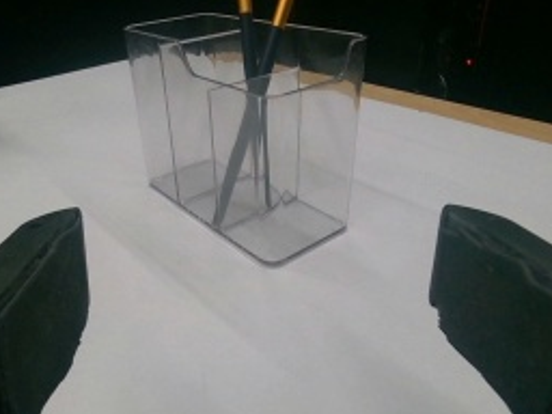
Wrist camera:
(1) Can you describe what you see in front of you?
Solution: A clear plastic organizer holding two thin dark sticks with gold-coloured sections stands on a white surface, with two dark gripper fingers at the sides of the view.
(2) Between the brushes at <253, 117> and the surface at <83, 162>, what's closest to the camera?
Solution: the brushes at <253, 117>
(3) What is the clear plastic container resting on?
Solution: A white surface
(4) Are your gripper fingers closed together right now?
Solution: No, they are apart
